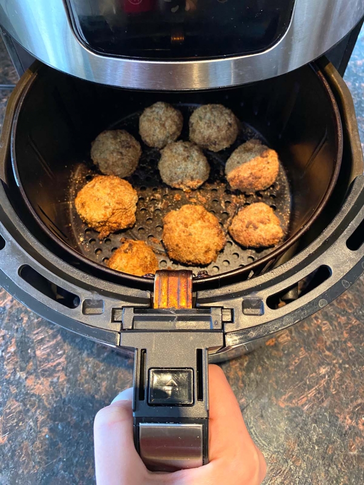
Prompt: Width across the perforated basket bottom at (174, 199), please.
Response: 18.3cm

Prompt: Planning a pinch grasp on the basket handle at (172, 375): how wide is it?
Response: 3.7cm

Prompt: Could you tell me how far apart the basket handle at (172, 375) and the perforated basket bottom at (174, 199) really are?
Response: 18.8cm

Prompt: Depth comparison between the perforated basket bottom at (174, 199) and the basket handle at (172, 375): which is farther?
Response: the perforated basket bottom

